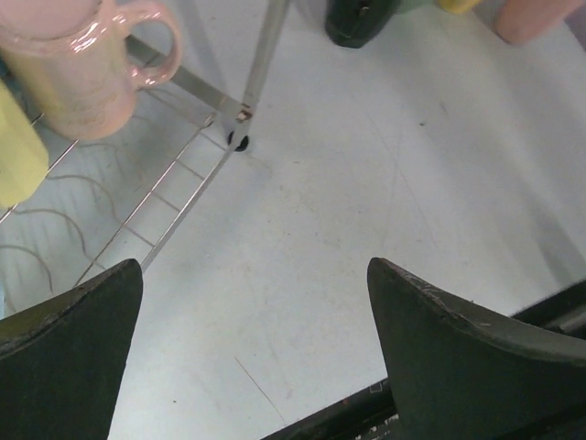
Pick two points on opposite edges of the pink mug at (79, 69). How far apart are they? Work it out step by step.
True size ≈ 12.8 cm
Opposite edges: (10, 69), (176, 69)
Size in pixels = 176 − 10 = 166 px
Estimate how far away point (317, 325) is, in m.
0.39
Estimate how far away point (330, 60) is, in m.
0.50
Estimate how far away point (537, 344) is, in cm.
7.0
